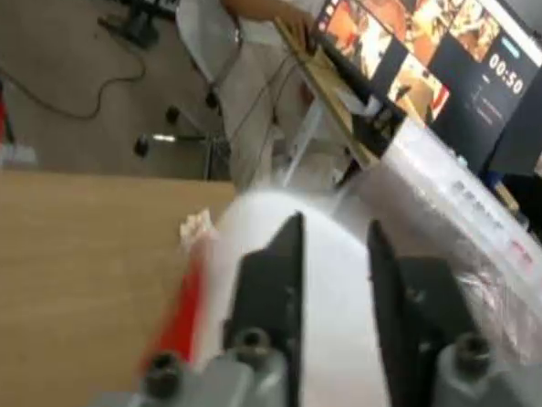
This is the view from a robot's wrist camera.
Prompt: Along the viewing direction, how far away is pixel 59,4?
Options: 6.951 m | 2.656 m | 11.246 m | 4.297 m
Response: 2.656 m

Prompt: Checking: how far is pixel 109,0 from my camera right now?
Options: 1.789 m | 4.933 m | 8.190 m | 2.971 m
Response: 2.971 m

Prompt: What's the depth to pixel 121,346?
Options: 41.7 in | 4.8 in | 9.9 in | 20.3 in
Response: 20.3 in

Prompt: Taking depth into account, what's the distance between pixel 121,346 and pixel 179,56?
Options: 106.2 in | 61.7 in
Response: 106.2 in

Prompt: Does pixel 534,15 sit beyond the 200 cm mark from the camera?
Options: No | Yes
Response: Yes

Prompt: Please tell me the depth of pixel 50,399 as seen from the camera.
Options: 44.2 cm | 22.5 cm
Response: 44.2 cm

